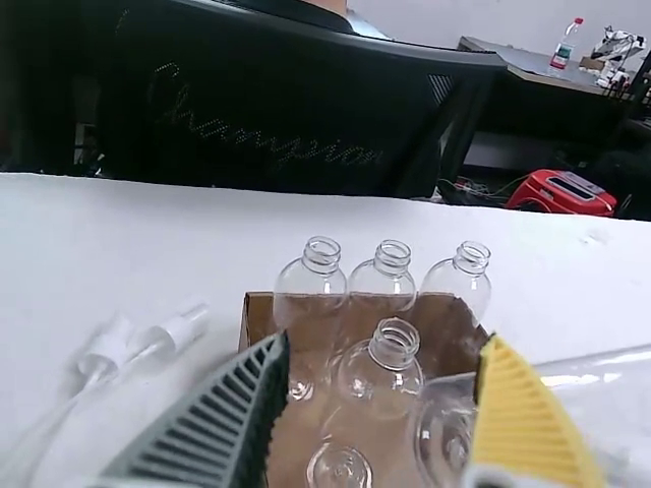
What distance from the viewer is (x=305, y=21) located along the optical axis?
0.53 metres

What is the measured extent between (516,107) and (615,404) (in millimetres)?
1942

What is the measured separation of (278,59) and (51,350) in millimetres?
361

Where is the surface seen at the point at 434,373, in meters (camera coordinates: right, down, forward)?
(0.076, 0.091, 0.324)

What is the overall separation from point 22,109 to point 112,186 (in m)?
1.13

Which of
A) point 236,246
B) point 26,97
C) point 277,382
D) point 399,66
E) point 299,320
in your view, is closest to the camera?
point 277,382

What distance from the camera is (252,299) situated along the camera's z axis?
295 millimetres

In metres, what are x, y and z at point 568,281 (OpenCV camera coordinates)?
(0.251, 0.038, 0.480)

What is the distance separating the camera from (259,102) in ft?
1.78

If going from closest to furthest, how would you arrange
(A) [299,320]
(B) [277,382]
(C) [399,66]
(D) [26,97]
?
(B) [277,382]
(A) [299,320]
(C) [399,66]
(D) [26,97]

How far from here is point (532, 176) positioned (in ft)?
5.54

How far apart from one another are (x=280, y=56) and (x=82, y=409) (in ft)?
1.28

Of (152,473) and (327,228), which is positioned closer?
(152,473)

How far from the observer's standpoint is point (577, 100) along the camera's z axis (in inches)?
78.10

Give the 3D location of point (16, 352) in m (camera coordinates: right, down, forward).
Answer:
(-0.191, 0.066, 0.283)

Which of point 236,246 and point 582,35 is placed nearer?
point 236,246

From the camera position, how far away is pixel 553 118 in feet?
6.72

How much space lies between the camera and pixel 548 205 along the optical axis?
5.328 feet

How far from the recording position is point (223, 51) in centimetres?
49.3

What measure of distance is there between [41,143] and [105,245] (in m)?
1.30

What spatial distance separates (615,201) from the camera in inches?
63.78

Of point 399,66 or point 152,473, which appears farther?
point 399,66

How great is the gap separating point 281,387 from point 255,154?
20.38 inches
